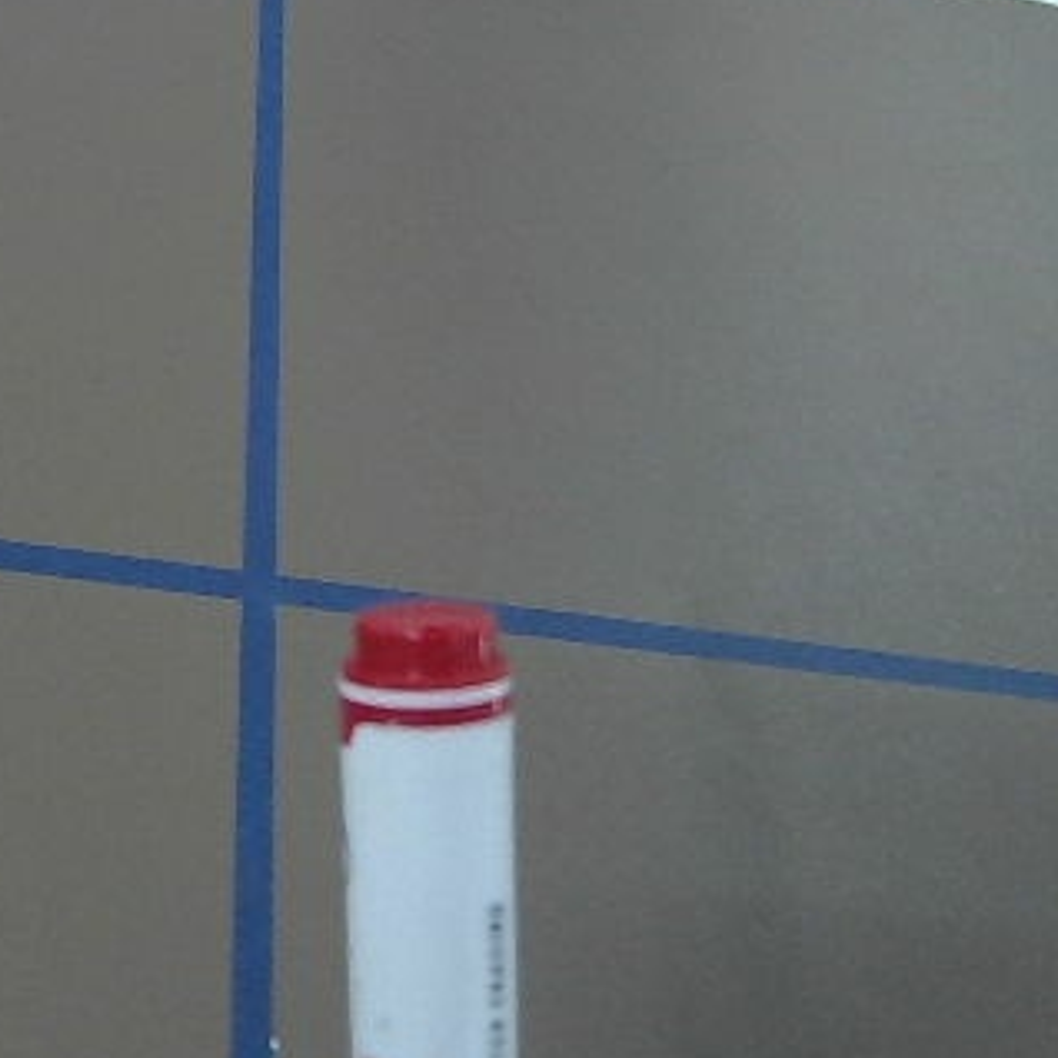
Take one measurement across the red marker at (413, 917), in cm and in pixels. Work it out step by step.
Real span ≈ 1.8 cm
Edge pixels: (348, 920), (517, 914)
Span in pixels = √((517 - 348)² + (920 - 914)²) = 169 px
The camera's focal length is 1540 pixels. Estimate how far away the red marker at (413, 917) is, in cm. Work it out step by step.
Distance from the camera = focal length · real span / span in pixels = 1540 · 1.8 / 169 = 16.4 cm
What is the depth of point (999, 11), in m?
0.77
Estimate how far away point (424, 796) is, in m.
0.16
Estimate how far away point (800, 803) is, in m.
0.46
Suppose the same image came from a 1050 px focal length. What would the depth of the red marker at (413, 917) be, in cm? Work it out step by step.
Distance from the camera = focal length · real span / span in pixels = 1050 · 1.8 / 169 = 11.2 cm
